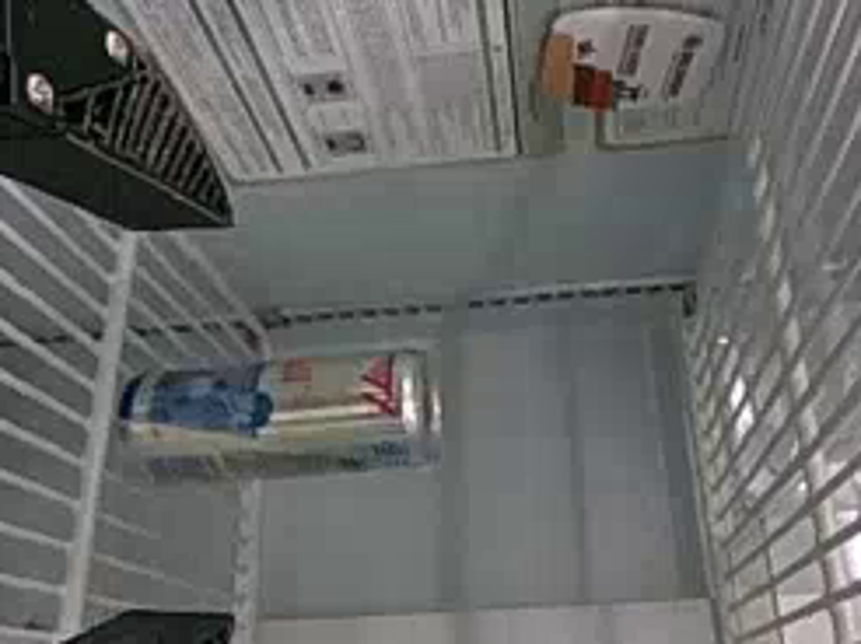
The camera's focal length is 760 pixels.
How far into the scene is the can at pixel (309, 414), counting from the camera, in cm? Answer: 31.6 cm
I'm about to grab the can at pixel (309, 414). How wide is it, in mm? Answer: 48 mm
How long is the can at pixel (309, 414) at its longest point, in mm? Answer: 133 mm
